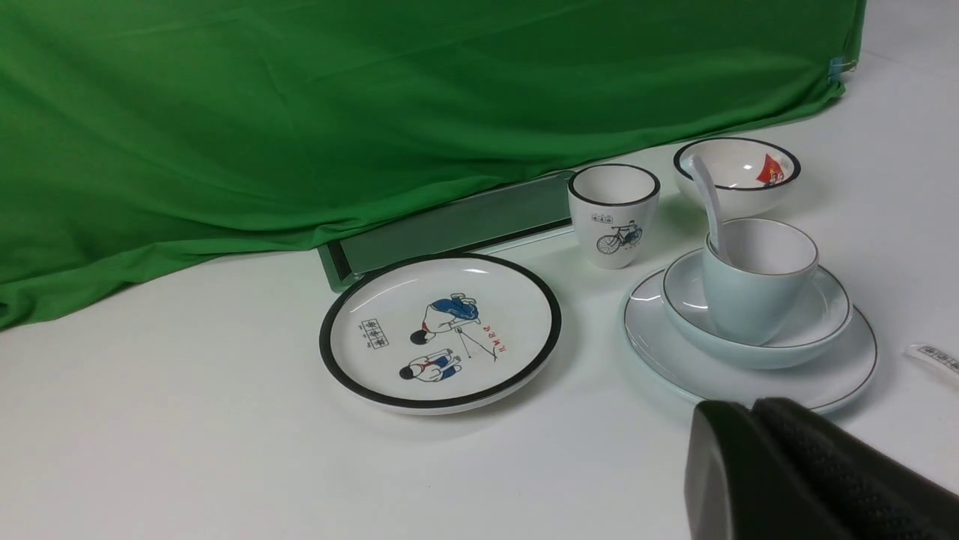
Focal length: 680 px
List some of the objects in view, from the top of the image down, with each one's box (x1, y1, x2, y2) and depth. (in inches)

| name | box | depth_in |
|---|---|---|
| green cloth | [0, 0, 865, 328] | 23.6 |
| white spoon | [681, 154, 730, 264] | 18.6 |
| light blue cup | [702, 218, 819, 345] | 17.9 |
| light blue bowl | [662, 249, 853, 369] | 19.0 |
| light blue plate | [620, 269, 879, 413] | 18.2 |

